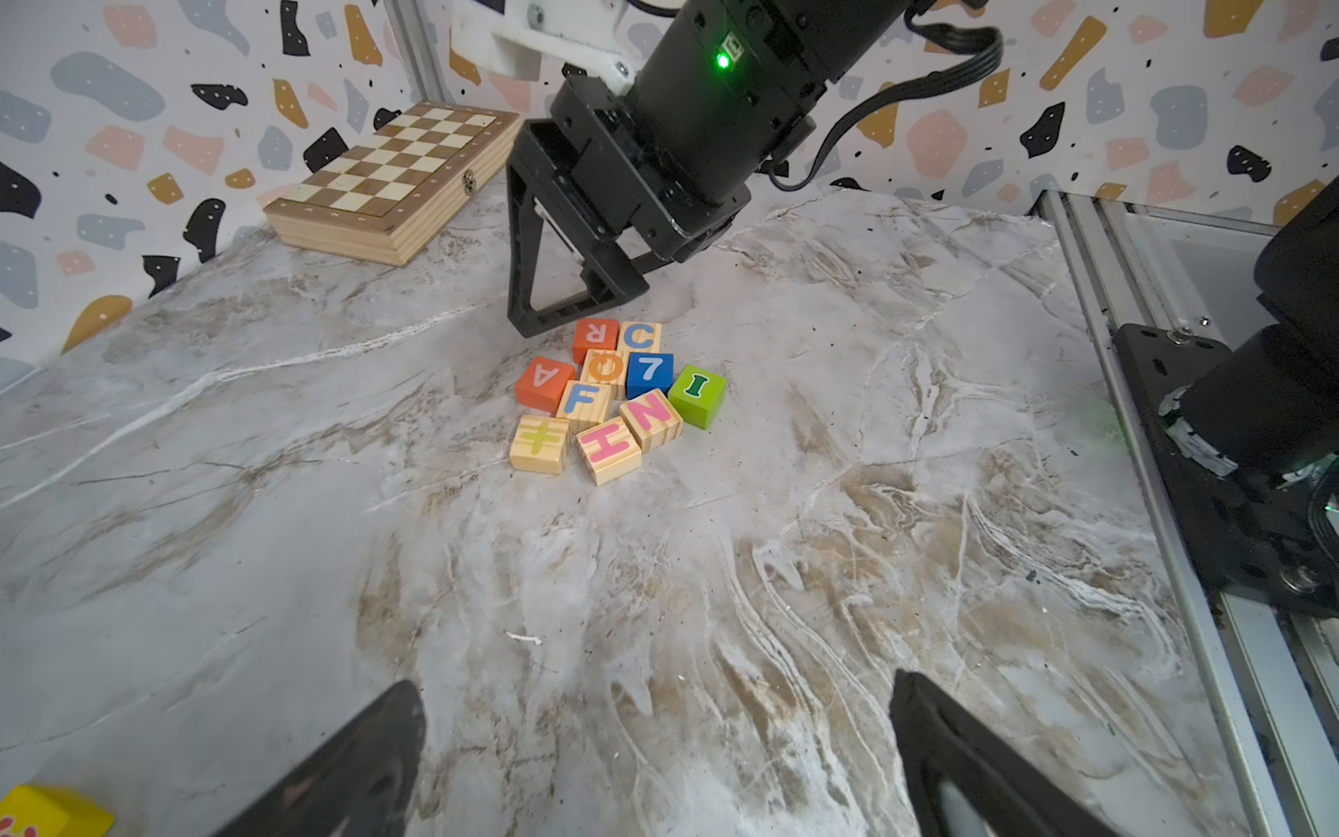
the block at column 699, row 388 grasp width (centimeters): 3.2
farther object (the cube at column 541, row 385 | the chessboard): chessboard
